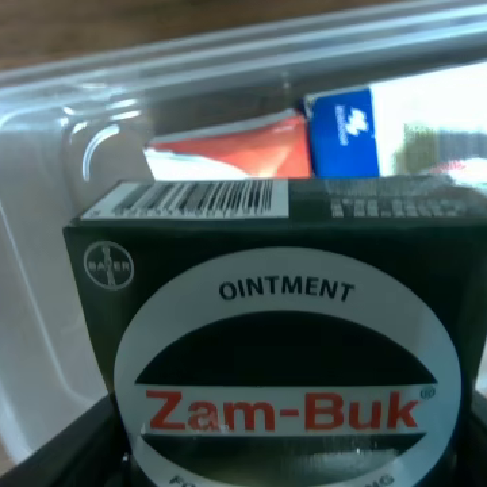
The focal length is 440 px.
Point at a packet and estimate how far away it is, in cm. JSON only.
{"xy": [287, 296], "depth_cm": 6.3}
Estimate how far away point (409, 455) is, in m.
0.072
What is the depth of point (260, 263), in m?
0.061
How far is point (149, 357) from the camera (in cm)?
6.6
